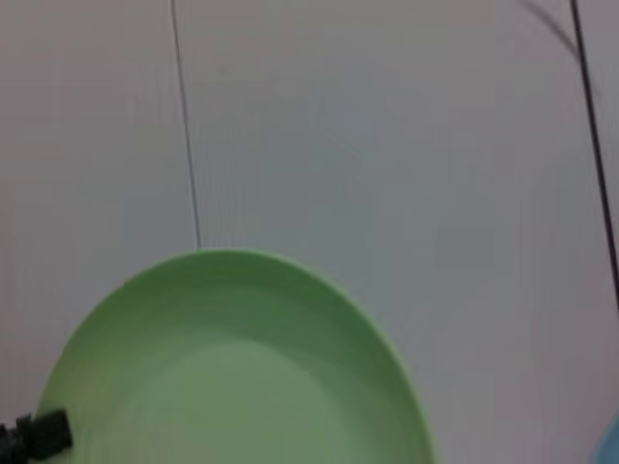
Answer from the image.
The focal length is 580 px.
Operator: what depth is the surface at (x=87, y=133) at
Use a full sentence.
Robot: In this image, the depth of the surface at (x=87, y=133) is roughly 24.1 inches.
Operator: quick q: the surface at (x=171, y=185) under 50 inches from the cam? Yes or no?
Robot: Yes.
Operator: Find the distance between the surface at (x=269, y=38) and the camera. Use a full sentence.
Robot: The surface at (x=269, y=38) sits 20.2 inches from the camera.
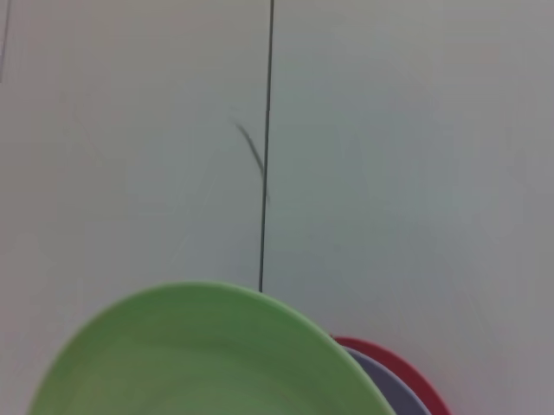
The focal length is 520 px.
Operator: what depth is the surface at (x=455, y=206) at
Use a full sentence.
Robot: In this image, the depth of the surface at (x=455, y=206) is roughly 17.8 inches.
Operator: quick q: the surface at (x=61, y=35) under 16 inches from the cam? Yes or no?
Robot: No.
Operator: Find the distance between the surface at (x=238, y=224) and the camera. Use a full sentence.
Robot: The surface at (x=238, y=224) sits 20.8 inches from the camera.
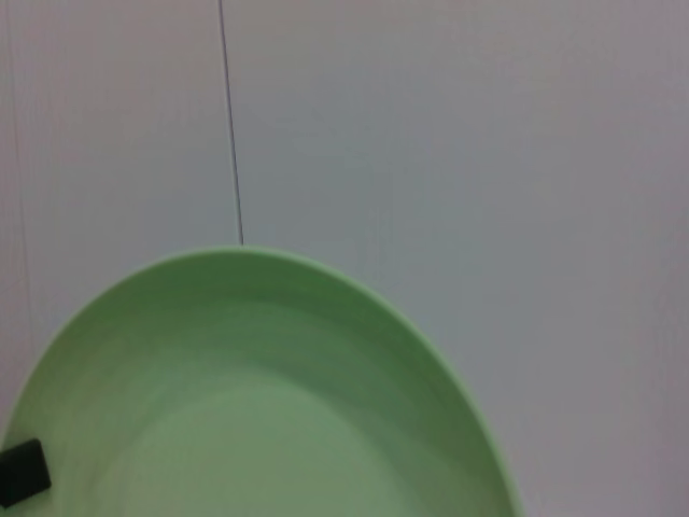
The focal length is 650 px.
Operator: what depth is the surface at (x=228, y=238) at
Use a full sentence.
Robot: In this image, the depth of the surface at (x=228, y=238) is roughly 20.7 inches.
Operator: quick q: the surface at (x=433, y=261) under 10 inches from the cam? Yes or no?
Robot: No.
Operator: Find the distance between the surface at (x=365, y=52) and the camera. Use a full sentence.
Robot: The surface at (x=365, y=52) sits 18.1 inches from the camera.
